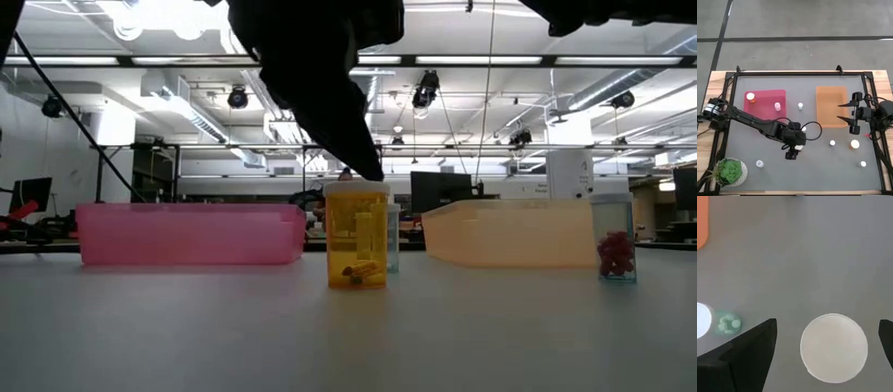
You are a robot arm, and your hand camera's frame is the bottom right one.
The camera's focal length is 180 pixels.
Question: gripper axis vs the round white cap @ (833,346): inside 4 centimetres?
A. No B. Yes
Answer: B

